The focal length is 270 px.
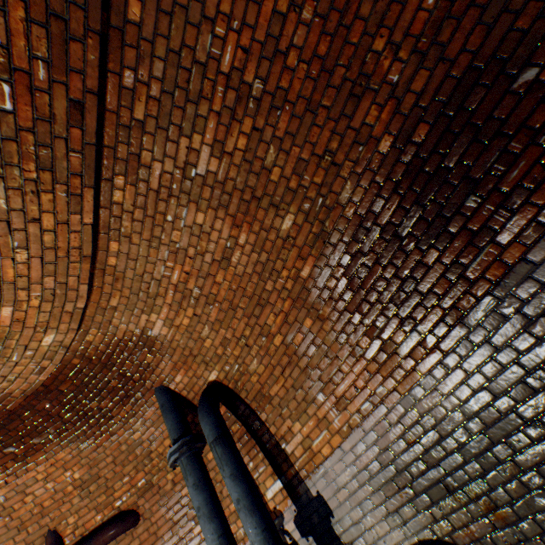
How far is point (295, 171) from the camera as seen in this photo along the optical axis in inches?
95.3

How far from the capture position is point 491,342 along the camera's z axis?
183 centimetres

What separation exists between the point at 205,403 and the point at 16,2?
3.64 meters

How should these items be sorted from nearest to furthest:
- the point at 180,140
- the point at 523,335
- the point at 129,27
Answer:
the point at 523,335 < the point at 129,27 < the point at 180,140

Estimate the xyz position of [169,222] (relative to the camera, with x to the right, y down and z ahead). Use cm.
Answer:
(-104, -50, 275)

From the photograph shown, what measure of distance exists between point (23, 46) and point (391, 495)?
4.25 metres

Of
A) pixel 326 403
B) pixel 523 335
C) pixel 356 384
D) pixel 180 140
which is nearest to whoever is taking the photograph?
pixel 523 335

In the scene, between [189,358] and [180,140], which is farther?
[189,358]

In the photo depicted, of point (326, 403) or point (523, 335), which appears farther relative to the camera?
point (326, 403)

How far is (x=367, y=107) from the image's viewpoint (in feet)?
6.77

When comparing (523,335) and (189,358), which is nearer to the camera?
(523,335)

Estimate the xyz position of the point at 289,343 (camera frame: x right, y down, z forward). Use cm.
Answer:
(19, 81, 309)

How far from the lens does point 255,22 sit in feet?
6.48

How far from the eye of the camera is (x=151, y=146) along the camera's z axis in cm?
233

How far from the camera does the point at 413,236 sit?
211 cm

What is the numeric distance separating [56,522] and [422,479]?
477 centimetres

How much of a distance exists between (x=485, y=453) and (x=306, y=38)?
10.6 feet

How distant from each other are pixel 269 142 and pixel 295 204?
58 centimetres

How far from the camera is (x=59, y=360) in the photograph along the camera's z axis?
124 inches

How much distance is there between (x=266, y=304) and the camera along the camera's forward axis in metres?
3.08

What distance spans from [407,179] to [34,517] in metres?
6.04

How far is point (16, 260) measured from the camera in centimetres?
229

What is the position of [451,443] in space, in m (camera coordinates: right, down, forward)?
(1.35, 1.29, 2.05)
